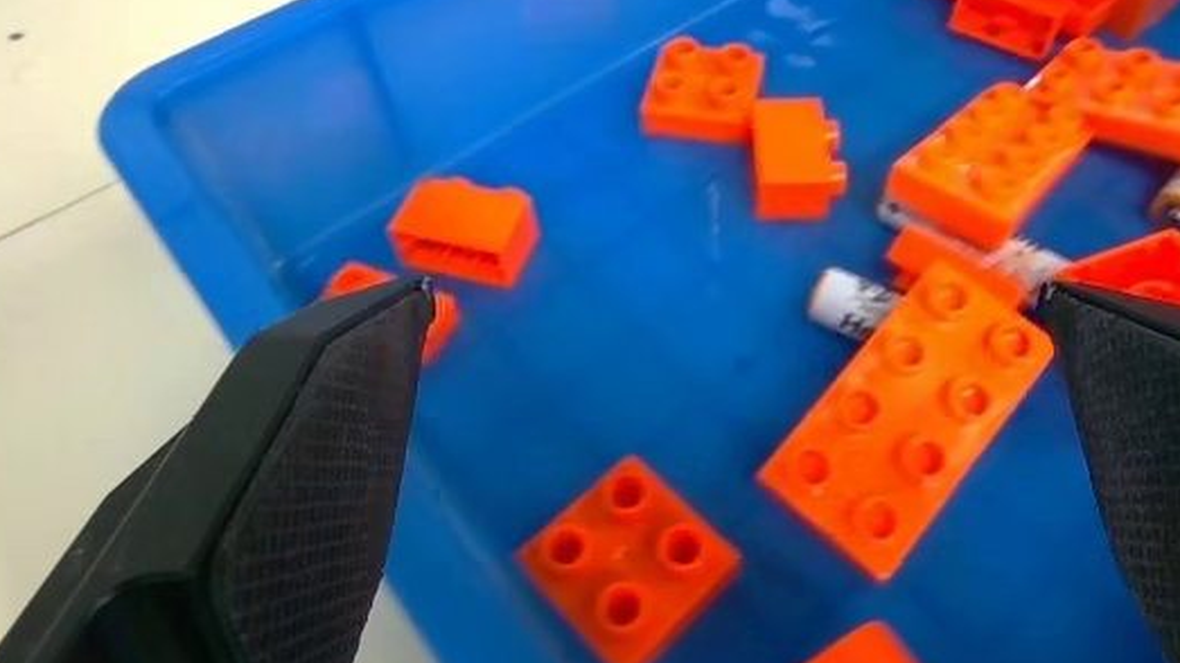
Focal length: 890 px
(1) The orange toy brick near (628, 562) to the blue bin near (488, 55), how far in centimetres?
Solution: 14 centimetres
(2) For my lab report, what is the width of the orange toy brick near (628, 562) in centimetres?
Solution: 3 centimetres
(3) Depth to the orange toy brick near (628, 562), please. Answer in centimetres.
Solution: 16 centimetres
(4) Estimate depth: the blue bin near (488, 55). Answer in centimetres.
Solution: 23 centimetres
